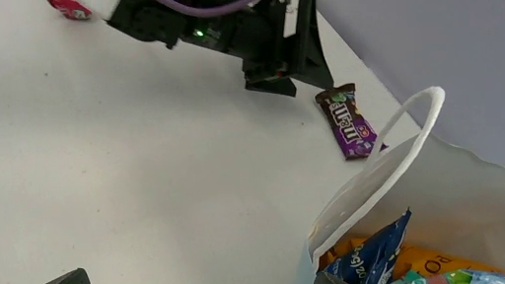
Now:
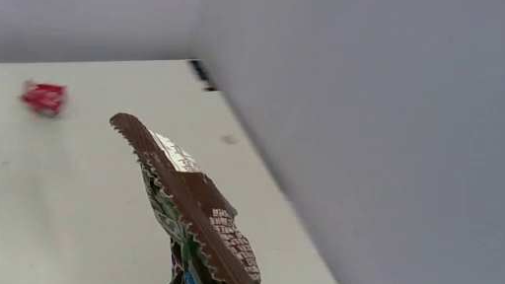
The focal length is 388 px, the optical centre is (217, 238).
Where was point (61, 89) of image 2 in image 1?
out of view
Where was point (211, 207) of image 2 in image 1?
moved
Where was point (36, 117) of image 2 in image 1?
[70, 24]
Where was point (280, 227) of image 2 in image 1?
[361, 97]
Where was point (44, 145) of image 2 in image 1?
[82, 50]
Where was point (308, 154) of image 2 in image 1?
out of view
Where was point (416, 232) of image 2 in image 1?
out of view
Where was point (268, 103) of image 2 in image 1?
out of view
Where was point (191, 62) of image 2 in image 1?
out of view
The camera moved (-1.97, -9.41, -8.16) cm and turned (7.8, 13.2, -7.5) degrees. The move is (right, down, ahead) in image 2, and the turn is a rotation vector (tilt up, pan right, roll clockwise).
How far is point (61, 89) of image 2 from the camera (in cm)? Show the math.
In image 1: out of view, so can't triangulate
Depth by eye: about 72.1 cm
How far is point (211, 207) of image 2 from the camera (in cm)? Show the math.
In image 1: it moved, so can't triangulate
Depth by eye: about 12.1 cm
